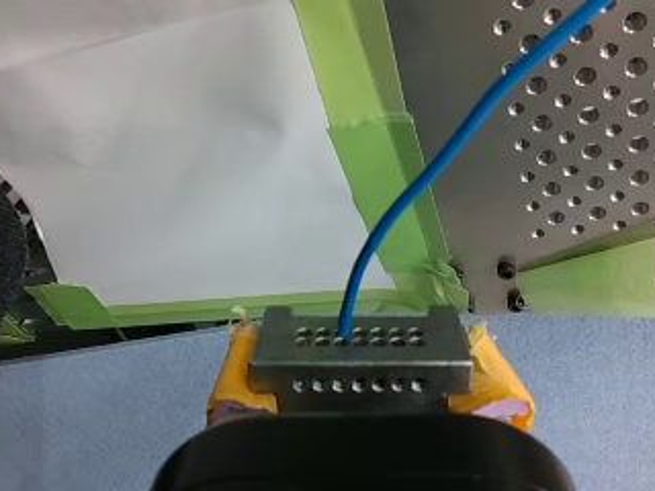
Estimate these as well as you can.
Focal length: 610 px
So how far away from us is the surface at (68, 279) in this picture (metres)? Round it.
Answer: Approximately 0.48 metres
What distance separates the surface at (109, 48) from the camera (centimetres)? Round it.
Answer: Approximately 32 centimetres
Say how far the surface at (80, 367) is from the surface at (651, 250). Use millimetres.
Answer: Approximately 431 millimetres
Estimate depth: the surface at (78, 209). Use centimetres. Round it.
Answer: Approximately 42 centimetres
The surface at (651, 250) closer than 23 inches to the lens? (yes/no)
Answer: Yes
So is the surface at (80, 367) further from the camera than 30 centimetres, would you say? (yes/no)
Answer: Yes
